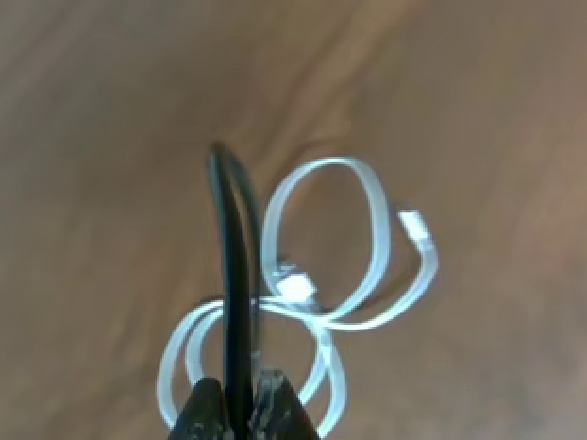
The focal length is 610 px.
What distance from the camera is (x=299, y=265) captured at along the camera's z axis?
0.38 metres

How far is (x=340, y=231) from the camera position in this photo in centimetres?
38.6

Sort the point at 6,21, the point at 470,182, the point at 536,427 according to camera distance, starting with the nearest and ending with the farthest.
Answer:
the point at 536,427 → the point at 470,182 → the point at 6,21

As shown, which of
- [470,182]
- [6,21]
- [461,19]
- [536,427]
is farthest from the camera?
[6,21]

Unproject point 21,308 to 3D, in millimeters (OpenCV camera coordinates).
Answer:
(-184, 60, 396)

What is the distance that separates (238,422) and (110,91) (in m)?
0.40

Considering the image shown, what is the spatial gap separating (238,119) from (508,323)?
0.689 ft

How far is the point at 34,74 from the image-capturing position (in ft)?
1.47

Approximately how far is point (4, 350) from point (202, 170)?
17.9 cm

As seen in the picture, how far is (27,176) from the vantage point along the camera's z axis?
0.42m

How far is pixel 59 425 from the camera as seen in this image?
1.219 feet

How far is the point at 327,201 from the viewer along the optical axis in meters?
0.39

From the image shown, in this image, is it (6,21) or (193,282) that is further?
(6,21)

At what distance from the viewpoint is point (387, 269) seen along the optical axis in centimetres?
37.6

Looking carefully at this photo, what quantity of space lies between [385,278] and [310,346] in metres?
0.06

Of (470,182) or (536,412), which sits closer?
(536,412)

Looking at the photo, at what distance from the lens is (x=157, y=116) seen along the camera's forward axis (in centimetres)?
42.5

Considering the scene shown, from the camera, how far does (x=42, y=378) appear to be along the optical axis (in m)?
0.38

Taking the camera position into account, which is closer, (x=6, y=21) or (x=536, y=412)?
(x=536, y=412)

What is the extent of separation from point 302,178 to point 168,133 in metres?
0.10

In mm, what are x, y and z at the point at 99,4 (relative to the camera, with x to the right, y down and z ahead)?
(-151, -167, 460)

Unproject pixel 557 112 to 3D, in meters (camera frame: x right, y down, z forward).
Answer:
(0.159, -0.066, 0.391)

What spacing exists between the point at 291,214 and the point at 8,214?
203 mm
